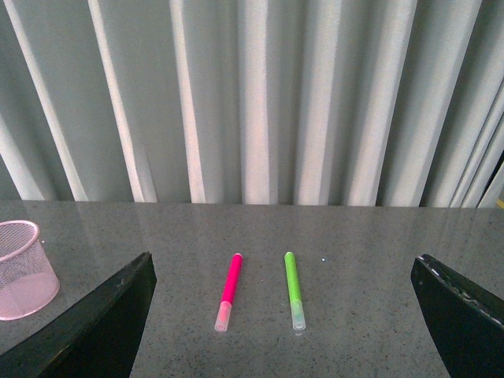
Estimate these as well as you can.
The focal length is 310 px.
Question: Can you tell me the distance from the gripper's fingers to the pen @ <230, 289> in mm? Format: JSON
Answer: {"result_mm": 355}

